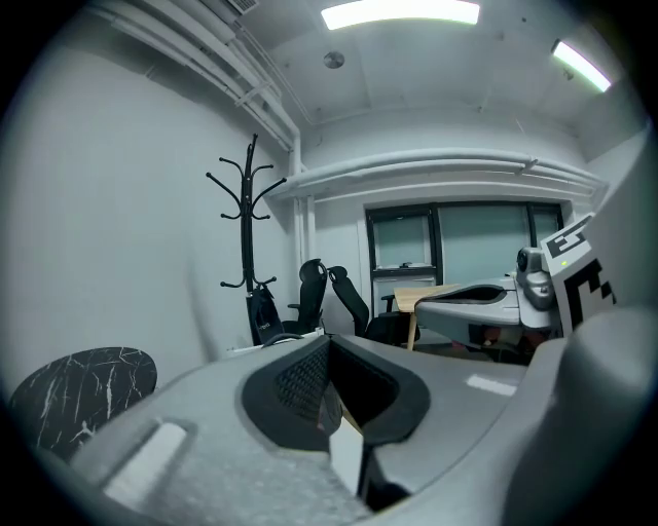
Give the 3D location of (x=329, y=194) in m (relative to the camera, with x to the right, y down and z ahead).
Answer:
(0.021, -0.917, 2.035)

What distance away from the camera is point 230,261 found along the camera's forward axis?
1.349 meters

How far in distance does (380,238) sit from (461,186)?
1270 mm

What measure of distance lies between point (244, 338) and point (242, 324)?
0.163m

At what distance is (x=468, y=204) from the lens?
5.423 feet

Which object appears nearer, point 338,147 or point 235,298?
point 235,298

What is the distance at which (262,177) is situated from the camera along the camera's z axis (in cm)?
176.2

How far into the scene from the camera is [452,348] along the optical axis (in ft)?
4.667

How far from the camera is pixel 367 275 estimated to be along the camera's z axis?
189.3 cm

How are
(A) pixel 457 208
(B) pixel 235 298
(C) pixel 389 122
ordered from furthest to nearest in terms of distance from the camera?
(A) pixel 457 208
(C) pixel 389 122
(B) pixel 235 298

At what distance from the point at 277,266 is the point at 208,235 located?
3.290 feet

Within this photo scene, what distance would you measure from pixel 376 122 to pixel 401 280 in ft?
7.235

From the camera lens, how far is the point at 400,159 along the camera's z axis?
1.217 meters

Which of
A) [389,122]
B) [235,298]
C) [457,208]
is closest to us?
[235,298]

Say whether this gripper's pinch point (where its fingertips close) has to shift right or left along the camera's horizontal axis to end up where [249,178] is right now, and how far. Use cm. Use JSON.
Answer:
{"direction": "left", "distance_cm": 39.6}

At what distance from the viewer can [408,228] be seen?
201.4 centimetres

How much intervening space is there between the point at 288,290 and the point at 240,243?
3.371 feet

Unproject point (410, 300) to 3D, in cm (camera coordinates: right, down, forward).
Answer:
(71.3, 34.0, 122.4)

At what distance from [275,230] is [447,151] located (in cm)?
215.3

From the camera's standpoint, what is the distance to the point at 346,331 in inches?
78.22

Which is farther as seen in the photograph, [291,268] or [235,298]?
[291,268]

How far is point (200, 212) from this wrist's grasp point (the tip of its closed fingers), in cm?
149.5

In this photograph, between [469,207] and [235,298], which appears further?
[469,207]

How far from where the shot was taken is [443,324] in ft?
0.354

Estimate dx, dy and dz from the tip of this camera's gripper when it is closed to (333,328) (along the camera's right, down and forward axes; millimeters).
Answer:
(70, 877, 1933)

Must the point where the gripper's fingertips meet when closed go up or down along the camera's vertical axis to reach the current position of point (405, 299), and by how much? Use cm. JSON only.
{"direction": "down", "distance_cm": 28.5}

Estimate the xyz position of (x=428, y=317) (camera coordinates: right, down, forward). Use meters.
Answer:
(0.092, 0.052, 0.123)
